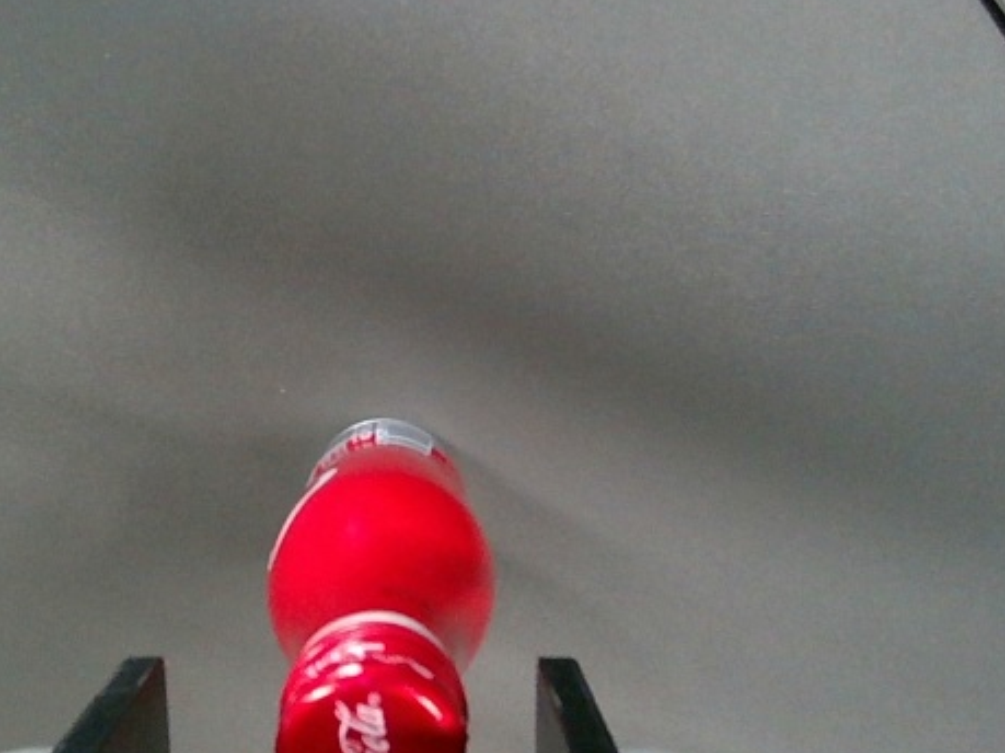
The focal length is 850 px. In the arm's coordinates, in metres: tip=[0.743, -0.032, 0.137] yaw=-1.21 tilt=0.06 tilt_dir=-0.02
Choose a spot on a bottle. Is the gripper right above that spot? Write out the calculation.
Bottle: at (379, 583)
Going straight down, the gripper lands at: (340, 689)
Offset right in the image ≈ 0.008 m
Offset up in the image ≈ 0.018 m
Image right, in the arm's axes = (cos(yaw), sin(yaw)) = (cos(-1.21), sin(-1.21)) = (0.353, -0.936)
Image up, in the arm's axes = (-sin(yaw), cos(yaw)) = (0.936, 0.353)
Move = offset right × image right + offset up × image up = 0.008 × (0.353, -0.936) + 0.018 × (0.936, 0.353) = (0.020, -0.001) m
Goal = tip + move = (0.743, -0.032) + (0.020, -0.001) = (0.763, -0.033) m
Distance to move = √(0.020² + (-0.001)²) = 0.02002 m
Lined up (within 0.02 m)? 0.02002 ≥ 0.02, so no
